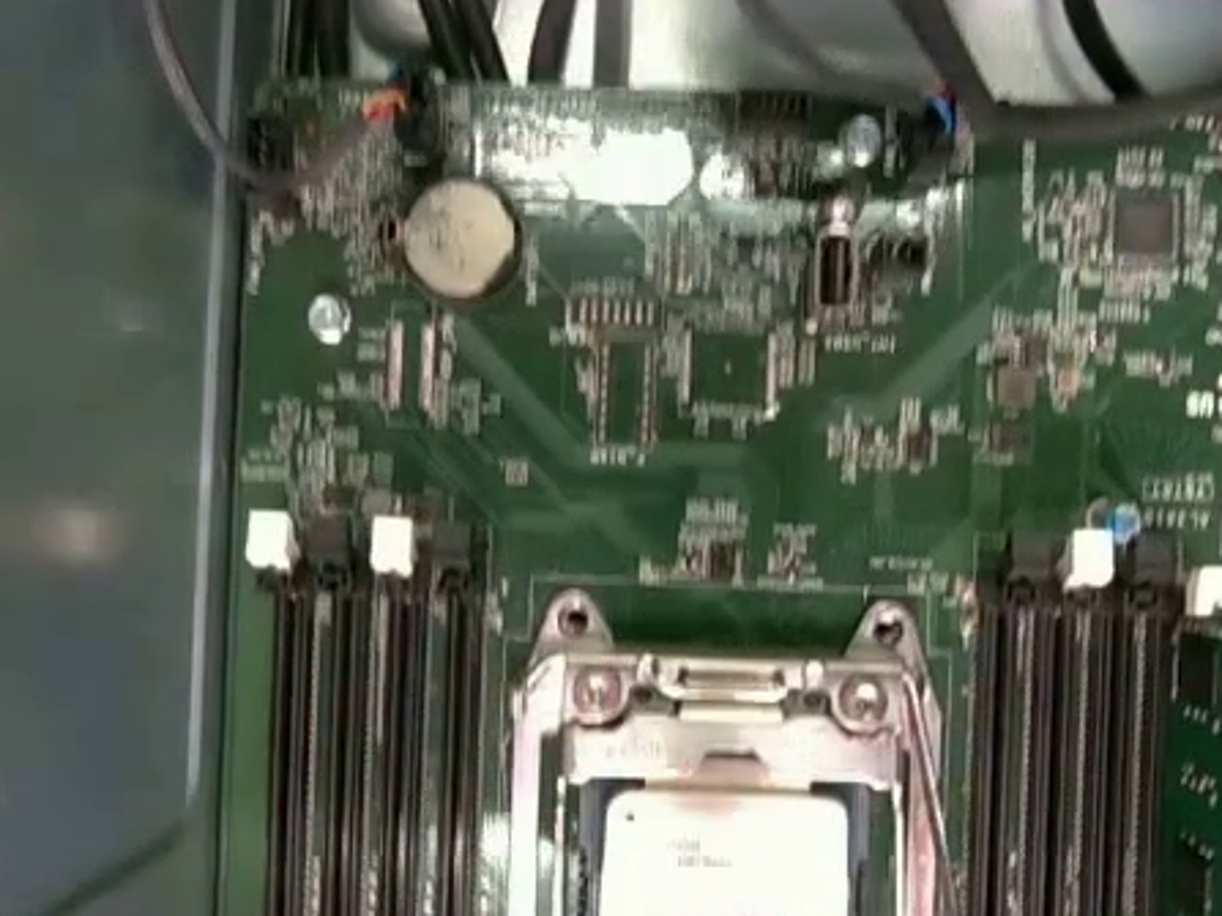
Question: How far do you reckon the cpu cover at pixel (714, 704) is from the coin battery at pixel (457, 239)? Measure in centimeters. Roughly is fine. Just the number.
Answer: 9

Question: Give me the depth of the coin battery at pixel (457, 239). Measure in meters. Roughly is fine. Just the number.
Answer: 0.19

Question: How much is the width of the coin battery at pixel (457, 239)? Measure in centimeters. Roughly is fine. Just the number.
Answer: 2

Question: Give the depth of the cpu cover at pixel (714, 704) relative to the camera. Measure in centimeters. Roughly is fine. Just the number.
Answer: 19

